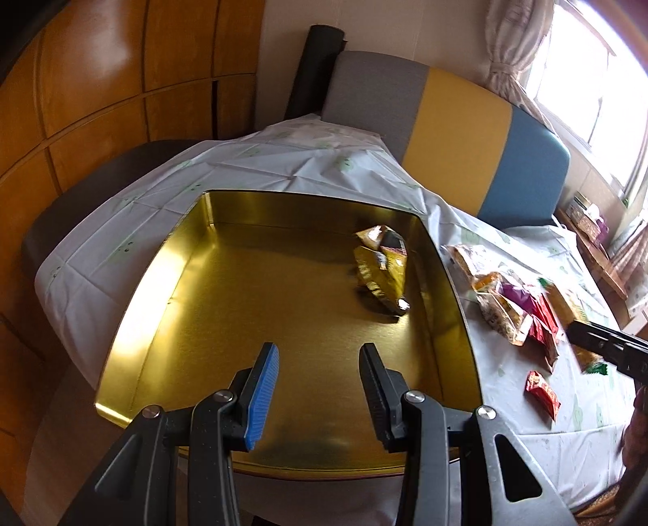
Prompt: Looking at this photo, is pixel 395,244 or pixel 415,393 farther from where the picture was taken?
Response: pixel 395,244

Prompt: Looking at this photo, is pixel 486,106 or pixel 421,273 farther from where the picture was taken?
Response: pixel 486,106

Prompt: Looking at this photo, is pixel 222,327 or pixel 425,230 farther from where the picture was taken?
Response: pixel 425,230

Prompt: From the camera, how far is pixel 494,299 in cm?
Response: 24.5

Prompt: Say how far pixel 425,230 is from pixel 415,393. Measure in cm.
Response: 24.1

